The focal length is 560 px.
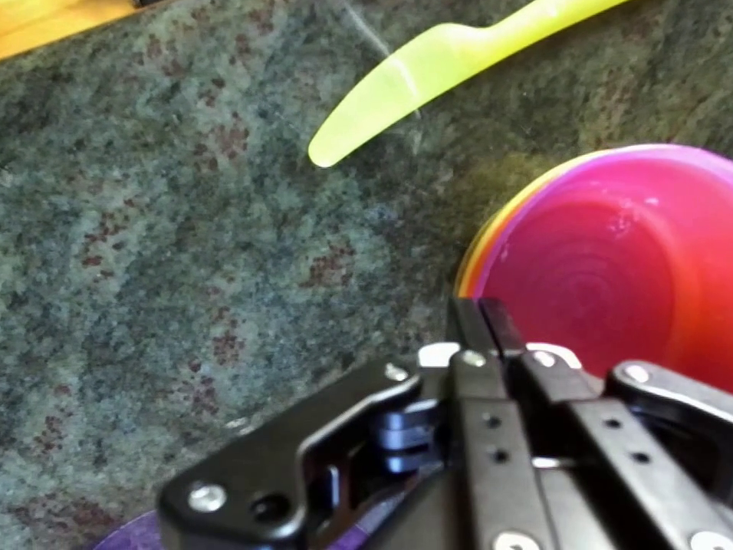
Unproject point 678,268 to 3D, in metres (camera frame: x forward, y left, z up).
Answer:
(0.202, -0.113, 0.002)

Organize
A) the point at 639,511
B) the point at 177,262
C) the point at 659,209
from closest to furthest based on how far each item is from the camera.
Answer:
the point at 639,511 → the point at 659,209 → the point at 177,262

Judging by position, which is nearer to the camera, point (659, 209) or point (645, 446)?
point (645, 446)

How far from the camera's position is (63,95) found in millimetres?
206

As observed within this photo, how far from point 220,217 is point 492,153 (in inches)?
4.37

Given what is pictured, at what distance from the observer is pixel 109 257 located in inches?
8.58

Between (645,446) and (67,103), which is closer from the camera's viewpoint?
(645,446)

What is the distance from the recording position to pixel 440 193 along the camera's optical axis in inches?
8.95

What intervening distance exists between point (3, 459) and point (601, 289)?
246mm

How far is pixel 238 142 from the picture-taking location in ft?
0.706

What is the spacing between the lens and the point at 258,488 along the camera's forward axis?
0.287ft

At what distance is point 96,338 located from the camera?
0.223 m

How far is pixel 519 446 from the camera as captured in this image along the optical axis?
9.0 centimetres

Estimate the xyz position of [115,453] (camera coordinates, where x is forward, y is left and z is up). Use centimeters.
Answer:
(23.3, 10.4, -7.4)

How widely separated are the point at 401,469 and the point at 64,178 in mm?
168

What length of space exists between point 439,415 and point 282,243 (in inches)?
4.78

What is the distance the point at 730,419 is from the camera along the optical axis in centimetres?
10.3

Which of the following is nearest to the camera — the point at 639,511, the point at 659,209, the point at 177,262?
the point at 639,511

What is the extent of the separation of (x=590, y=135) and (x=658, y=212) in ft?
0.168

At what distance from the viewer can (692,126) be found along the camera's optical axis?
23.4 centimetres

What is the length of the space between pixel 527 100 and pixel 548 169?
1.13 inches

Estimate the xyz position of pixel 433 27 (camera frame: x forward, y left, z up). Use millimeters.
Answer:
(212, -25, 93)

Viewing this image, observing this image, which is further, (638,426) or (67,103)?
(67,103)
